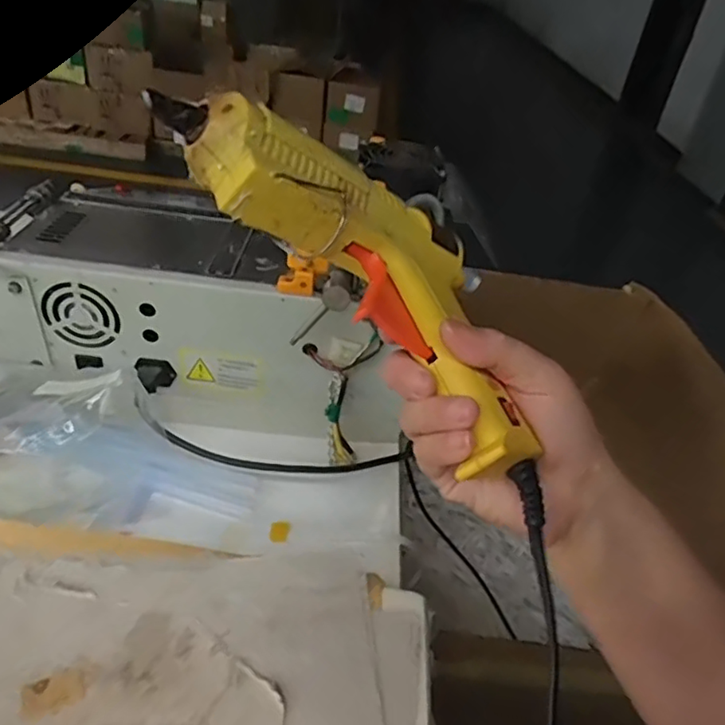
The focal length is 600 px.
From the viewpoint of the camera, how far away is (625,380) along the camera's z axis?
1.283m

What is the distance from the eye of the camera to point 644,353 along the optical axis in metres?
1.157

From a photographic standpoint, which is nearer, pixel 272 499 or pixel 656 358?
pixel 272 499

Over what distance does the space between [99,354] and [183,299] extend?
0.119 m

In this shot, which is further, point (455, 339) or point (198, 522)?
point (198, 522)

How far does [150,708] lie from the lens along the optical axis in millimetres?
355

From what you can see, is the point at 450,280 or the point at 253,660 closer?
the point at 450,280

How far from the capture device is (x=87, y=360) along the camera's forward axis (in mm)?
610

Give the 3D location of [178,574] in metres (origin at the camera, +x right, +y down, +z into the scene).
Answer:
(-0.130, 0.150, 0.425)

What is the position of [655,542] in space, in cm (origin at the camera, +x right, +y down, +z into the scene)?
(13.9, 8.6, 28.6)

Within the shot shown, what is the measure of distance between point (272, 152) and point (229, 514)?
0.399 m

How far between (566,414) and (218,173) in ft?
0.604

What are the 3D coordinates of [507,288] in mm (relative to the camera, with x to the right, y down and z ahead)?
(288, -147, 1198)

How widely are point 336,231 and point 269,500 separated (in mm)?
367

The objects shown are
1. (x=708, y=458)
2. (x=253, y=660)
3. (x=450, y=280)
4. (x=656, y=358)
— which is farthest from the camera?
(x=708, y=458)

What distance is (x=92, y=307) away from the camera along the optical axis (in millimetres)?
571

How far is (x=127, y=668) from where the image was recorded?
37.2 cm

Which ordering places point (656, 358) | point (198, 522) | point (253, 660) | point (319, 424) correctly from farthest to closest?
point (656, 358)
point (319, 424)
point (198, 522)
point (253, 660)

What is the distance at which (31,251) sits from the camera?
21.83 inches

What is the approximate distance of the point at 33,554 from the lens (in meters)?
0.419

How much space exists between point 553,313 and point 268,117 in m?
1.044

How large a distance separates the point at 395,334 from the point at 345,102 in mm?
2565

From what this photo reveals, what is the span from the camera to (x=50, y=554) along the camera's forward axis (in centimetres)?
42.3
